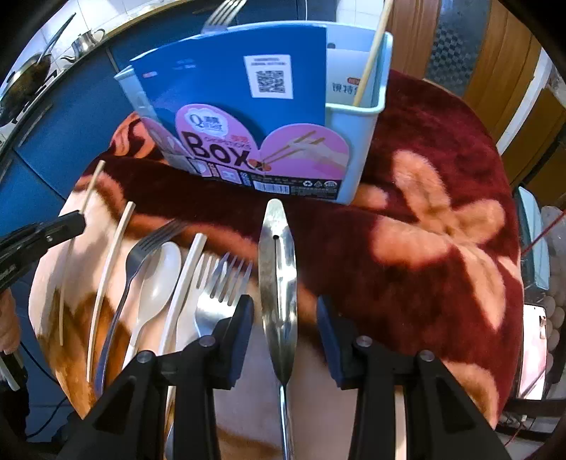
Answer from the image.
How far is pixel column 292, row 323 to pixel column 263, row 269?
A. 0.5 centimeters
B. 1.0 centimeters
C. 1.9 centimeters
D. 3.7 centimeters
D

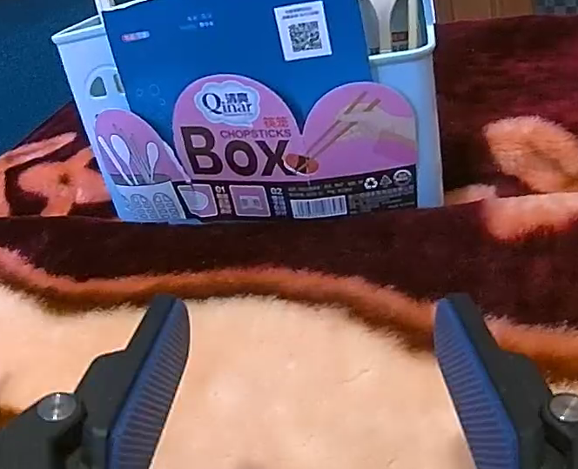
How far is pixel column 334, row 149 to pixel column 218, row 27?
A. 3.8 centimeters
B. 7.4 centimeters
B

